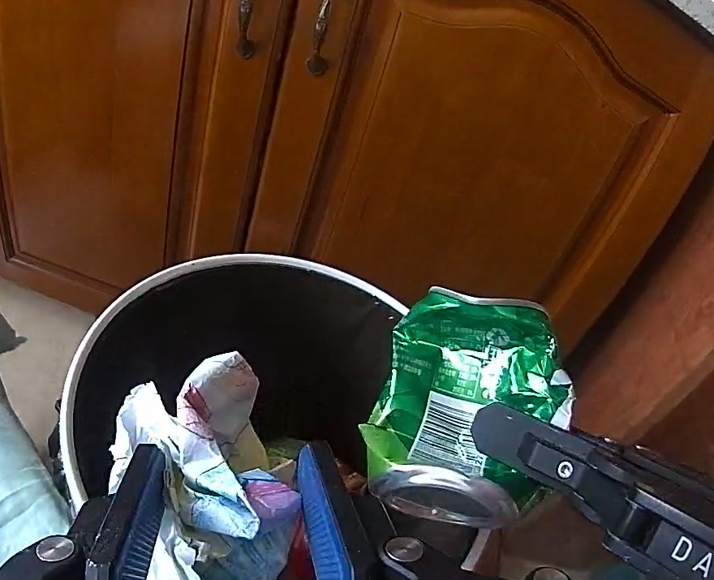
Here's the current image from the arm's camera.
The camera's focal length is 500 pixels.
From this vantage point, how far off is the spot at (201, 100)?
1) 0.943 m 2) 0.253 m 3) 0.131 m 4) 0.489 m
4

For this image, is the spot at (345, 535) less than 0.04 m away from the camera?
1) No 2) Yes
1

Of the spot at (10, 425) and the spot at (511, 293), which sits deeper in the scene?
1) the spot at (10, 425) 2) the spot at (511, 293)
2

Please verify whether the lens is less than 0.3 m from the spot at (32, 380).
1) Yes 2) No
2

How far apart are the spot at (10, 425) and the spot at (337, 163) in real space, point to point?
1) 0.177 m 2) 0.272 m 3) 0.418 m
3

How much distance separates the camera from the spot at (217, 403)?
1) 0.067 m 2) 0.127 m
2

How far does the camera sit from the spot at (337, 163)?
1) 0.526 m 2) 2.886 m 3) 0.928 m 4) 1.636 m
1

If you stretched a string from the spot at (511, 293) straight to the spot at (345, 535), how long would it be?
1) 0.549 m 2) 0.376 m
1

